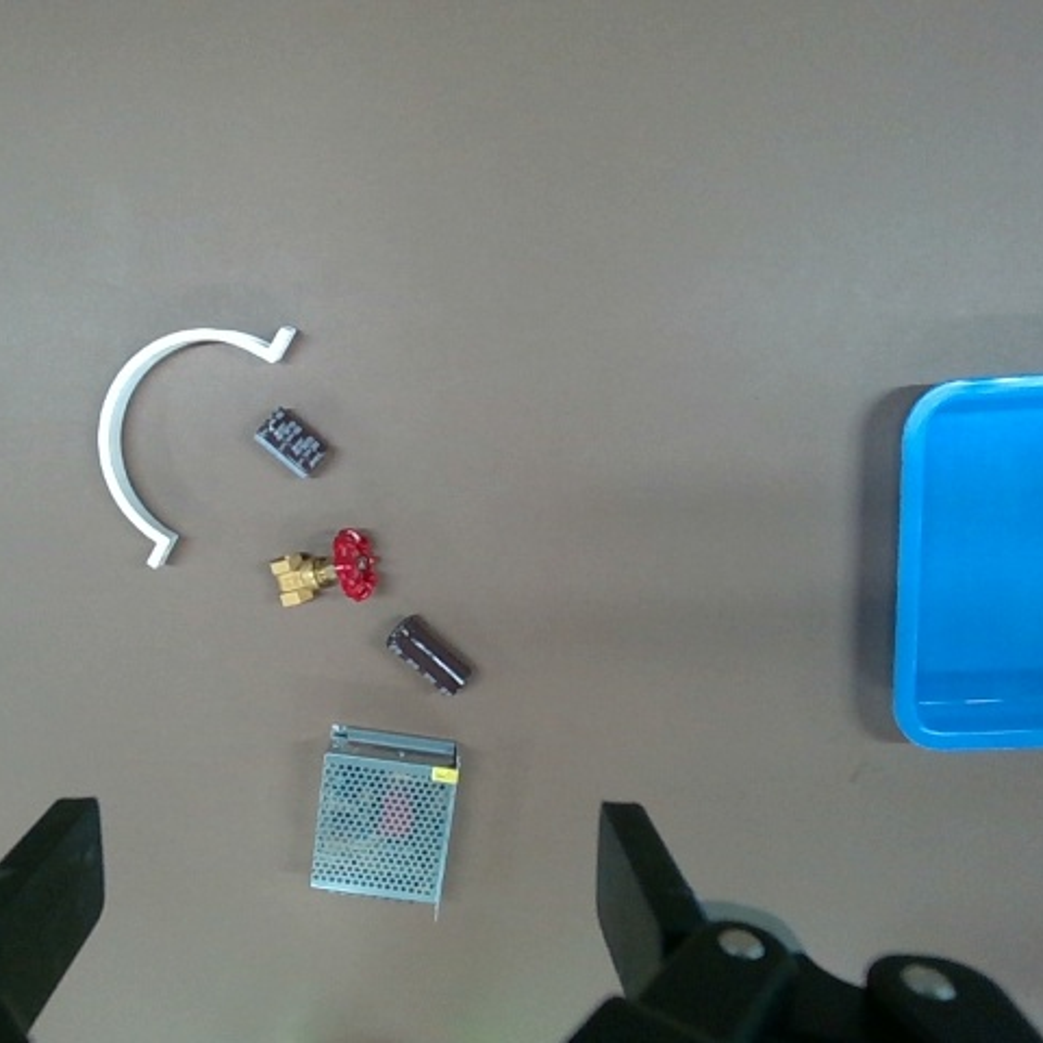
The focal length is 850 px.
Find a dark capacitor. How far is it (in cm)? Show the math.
Location: (431, 655)
Endpoints: (396, 626), (462, 686)
Size in pixels = sqrt((462 - 396)^2 + (686 - 626)^2) = 89 px
True size: about 6.5 cm
Depth = focal length * true size / size in pixels = 850 * 6.5 / 89 = 62.1 cm
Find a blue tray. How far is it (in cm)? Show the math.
Location: (1004, 411)
Endpoints: (991, 381), (991, 748)
Size in pixels = 748 - 381 = 367 px
True size: about 26.1 cm
Depth = focal length * true size / size in pixels = 850 * 26.1 / 367 = 60.4 cm
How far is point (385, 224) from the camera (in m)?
0.592
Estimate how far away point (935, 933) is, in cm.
65.4
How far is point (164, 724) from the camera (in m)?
0.657
